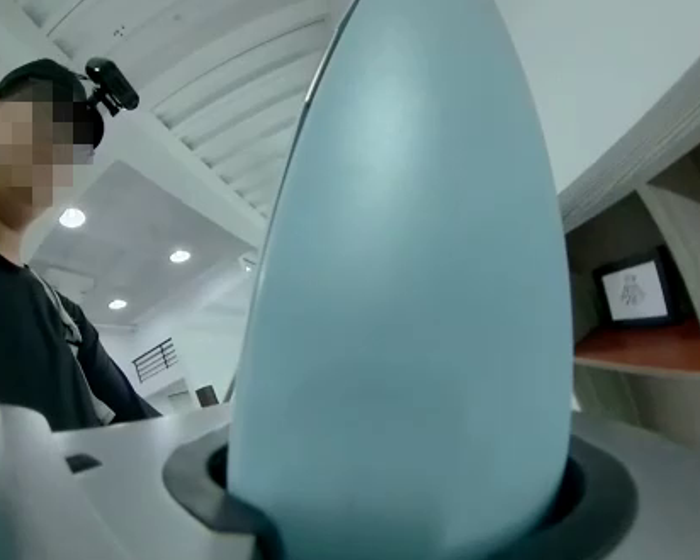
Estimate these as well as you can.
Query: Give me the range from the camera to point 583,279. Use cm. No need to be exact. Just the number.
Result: 39
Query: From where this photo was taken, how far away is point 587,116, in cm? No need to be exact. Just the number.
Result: 23
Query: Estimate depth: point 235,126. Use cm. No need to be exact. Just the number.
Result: 162
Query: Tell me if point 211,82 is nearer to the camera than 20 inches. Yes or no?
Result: No
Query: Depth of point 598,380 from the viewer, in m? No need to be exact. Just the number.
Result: 0.36
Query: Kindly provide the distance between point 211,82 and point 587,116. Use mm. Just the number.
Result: 1831
